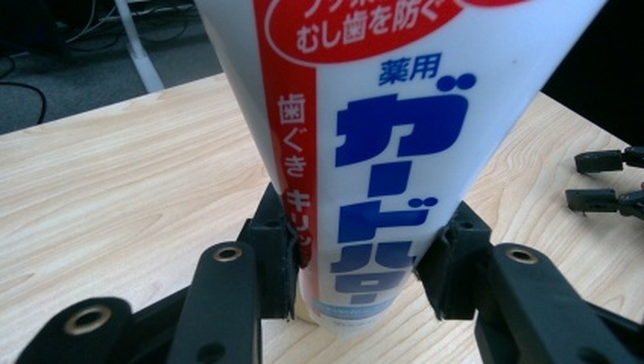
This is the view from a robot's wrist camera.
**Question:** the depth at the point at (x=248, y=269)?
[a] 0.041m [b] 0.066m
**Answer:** b

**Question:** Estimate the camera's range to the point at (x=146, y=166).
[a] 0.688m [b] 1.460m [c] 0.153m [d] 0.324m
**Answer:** d

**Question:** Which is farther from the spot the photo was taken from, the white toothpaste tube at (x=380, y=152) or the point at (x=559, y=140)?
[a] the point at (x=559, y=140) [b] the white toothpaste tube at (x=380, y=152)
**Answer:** a

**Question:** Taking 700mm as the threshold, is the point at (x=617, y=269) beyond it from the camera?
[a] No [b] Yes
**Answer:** a

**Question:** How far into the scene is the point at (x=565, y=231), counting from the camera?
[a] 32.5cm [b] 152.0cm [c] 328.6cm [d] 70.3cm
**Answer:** a

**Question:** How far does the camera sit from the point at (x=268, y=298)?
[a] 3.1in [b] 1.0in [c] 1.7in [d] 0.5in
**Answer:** a

